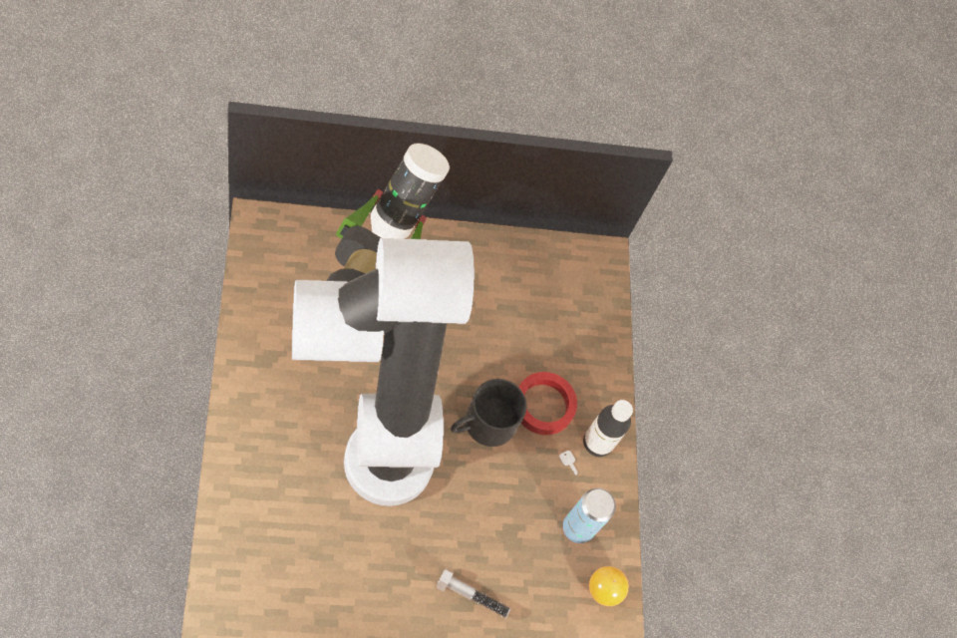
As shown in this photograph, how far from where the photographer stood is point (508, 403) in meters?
2.087

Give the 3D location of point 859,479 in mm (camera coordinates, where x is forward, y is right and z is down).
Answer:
(3119, 944, 398)

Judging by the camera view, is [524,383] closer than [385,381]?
No

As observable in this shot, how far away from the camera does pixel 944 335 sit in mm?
3342

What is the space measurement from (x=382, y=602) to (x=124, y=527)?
104.9 centimetres

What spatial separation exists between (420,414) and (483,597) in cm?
33.2

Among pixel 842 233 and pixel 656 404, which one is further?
pixel 842 233

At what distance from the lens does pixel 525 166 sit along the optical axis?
210.9 centimetres

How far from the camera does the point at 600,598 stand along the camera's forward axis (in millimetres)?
1946

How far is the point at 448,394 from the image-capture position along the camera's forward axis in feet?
6.855

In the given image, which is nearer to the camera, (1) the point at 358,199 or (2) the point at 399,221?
(2) the point at 399,221

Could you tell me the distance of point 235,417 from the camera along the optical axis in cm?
201.0

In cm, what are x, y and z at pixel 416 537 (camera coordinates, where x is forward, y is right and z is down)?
(197.7, -9.8, 34.3)

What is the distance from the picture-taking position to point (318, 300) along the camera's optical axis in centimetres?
167.3

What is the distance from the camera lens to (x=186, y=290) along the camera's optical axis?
3027 mm

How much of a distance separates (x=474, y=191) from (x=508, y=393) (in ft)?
1.207

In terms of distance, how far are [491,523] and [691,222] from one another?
1.568 metres
